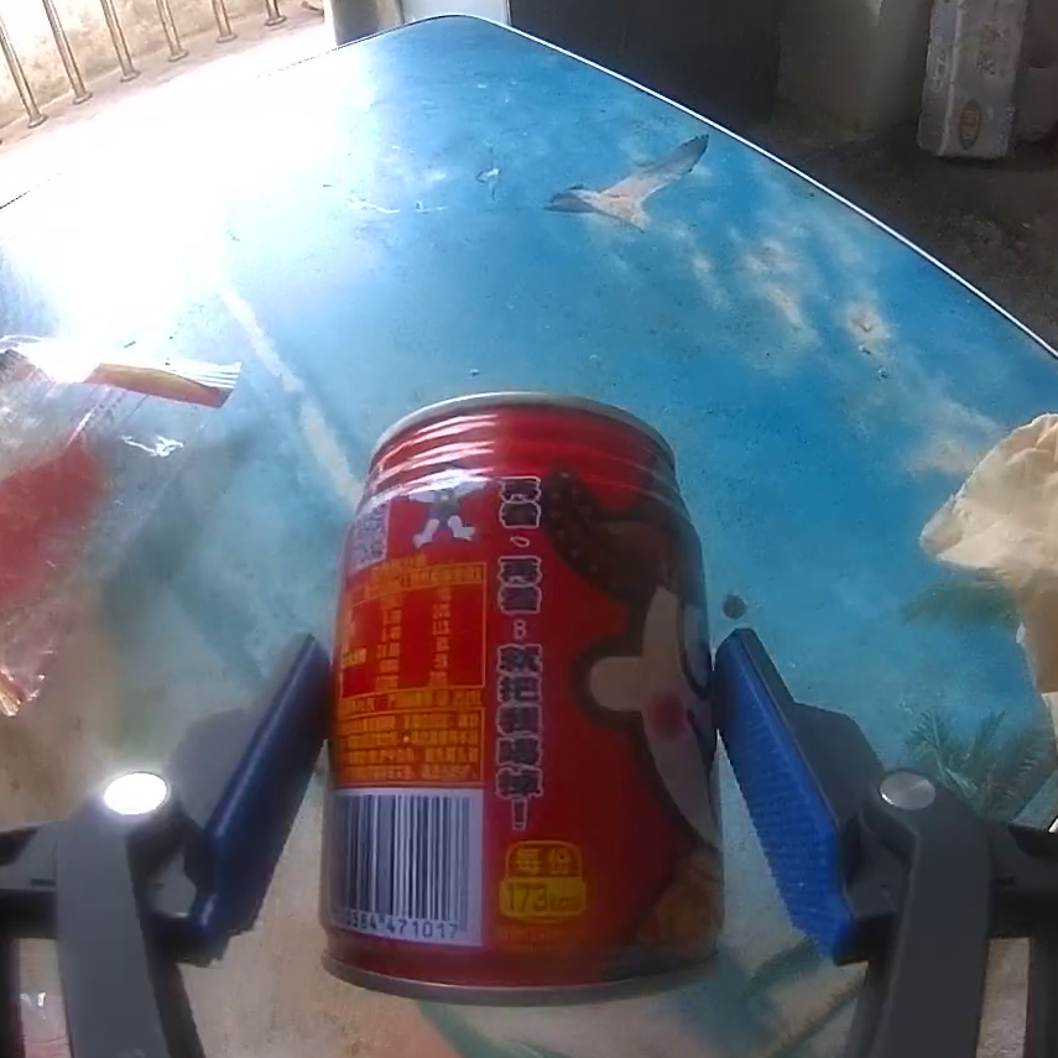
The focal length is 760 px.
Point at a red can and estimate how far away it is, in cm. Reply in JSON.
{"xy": [524, 802], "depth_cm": 8.8}
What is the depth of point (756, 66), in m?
1.166
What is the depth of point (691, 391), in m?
0.264
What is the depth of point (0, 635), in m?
0.209
